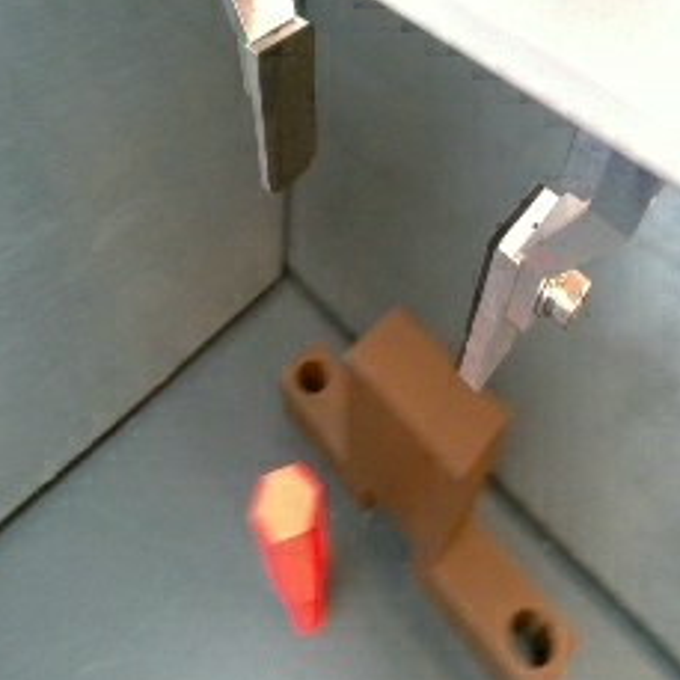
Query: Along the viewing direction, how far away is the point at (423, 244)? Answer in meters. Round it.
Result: 0.29 meters
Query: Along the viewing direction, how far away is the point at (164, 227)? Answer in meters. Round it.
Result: 0.30 meters
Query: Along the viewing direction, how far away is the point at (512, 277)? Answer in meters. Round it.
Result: 0.11 meters
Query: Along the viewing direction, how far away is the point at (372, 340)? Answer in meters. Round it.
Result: 0.20 meters
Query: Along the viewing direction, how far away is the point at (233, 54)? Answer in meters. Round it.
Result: 0.33 meters
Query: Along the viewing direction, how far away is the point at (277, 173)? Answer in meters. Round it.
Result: 0.17 meters
